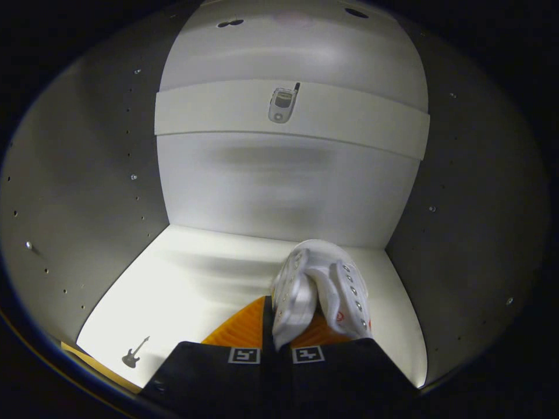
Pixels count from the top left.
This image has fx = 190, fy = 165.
From the camera, the surface at (418, 173) is more distant than the surface at (427, 279) by 1.6 inches.
The shelf near (293, 116) is at a depth of 6.9 inches.
The estimated depth of the cabinet floor near (184, 291) from the camera is 6.4 inches.
Measured from the camera, the surface at (149, 127) is 7.0 inches away.
From the viewpoint of this photo, the surface at (364, 213) is 9.0 inches away.
In camera coordinates, the surface at (363, 260) has a depth of 9.2 inches.
Measured from the camera, the surface at (254, 335) is 3.1 inches away.
